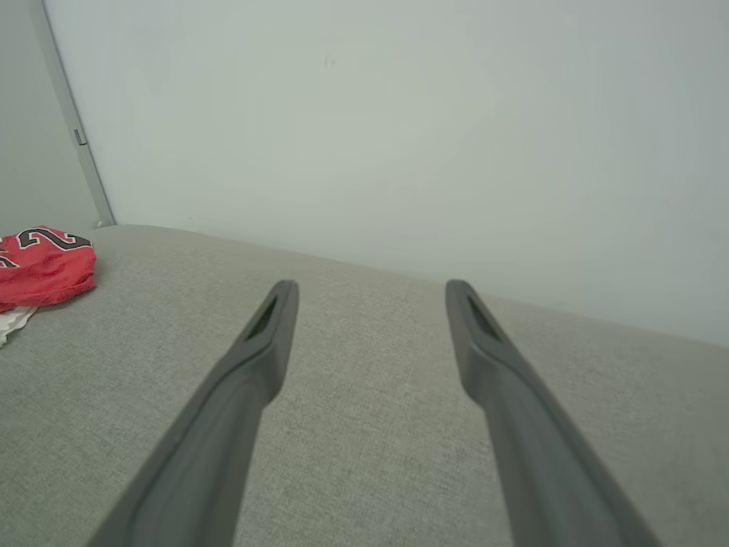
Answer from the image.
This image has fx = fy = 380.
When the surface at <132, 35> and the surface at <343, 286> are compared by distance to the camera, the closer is the surface at <343, 286>.
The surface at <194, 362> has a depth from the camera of 13 inches.
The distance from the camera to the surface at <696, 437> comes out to 10 inches.
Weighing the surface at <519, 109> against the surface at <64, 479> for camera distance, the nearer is the surface at <64, 479>.
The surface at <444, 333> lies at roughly 14 inches from the camera.
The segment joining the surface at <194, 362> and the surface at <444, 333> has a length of 9 inches.
